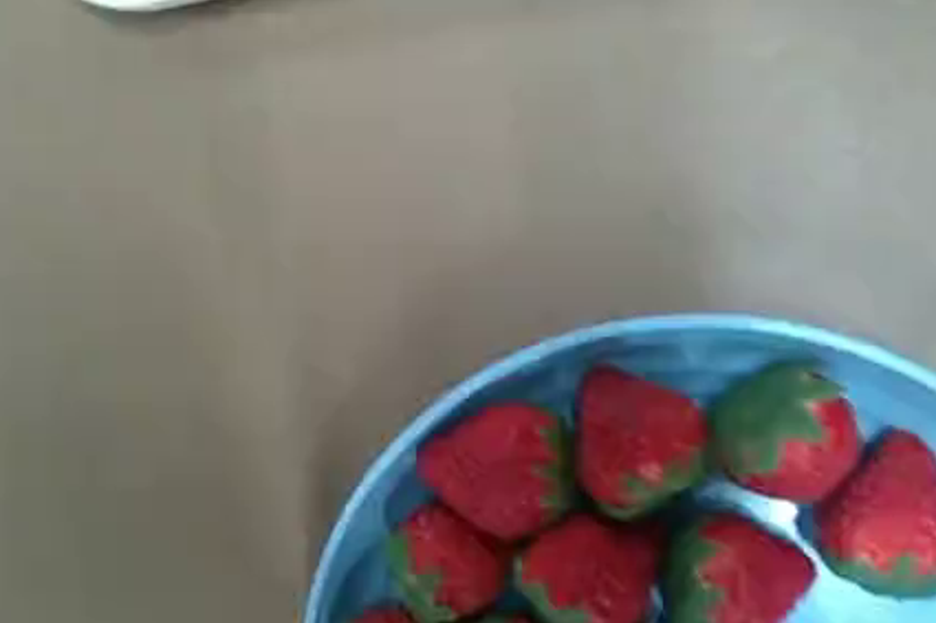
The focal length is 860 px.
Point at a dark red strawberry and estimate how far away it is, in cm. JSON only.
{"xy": [641, 432], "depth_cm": 18.8}
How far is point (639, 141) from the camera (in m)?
0.210
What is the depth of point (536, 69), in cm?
21.3
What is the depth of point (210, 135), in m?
0.235
